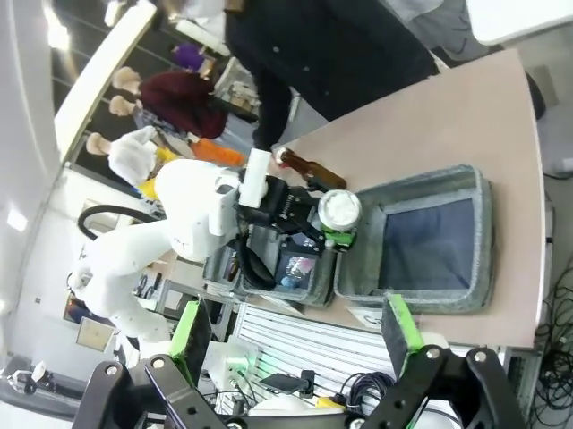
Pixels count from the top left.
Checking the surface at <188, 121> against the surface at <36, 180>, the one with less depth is the surface at <188, 121>.
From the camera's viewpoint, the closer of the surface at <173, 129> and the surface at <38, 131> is the surface at <173, 129>.
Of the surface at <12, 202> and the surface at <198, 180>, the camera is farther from the surface at <12, 202>.
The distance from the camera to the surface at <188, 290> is 258 cm.
